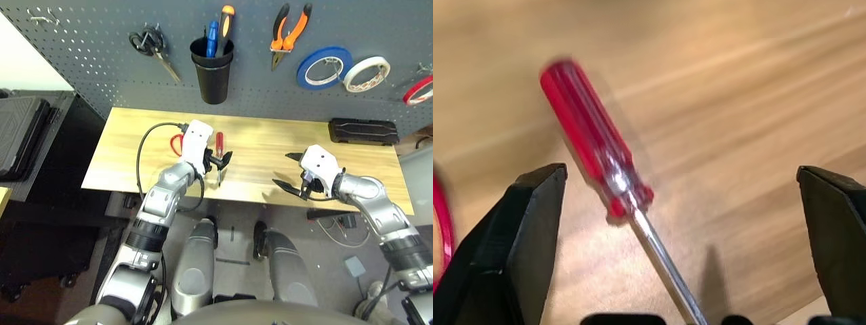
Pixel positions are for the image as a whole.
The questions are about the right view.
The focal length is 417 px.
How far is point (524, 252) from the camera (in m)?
0.090
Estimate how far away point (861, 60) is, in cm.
25.4
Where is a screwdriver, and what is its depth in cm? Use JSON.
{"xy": [587, 130], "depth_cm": 19.8}
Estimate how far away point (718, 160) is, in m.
0.219
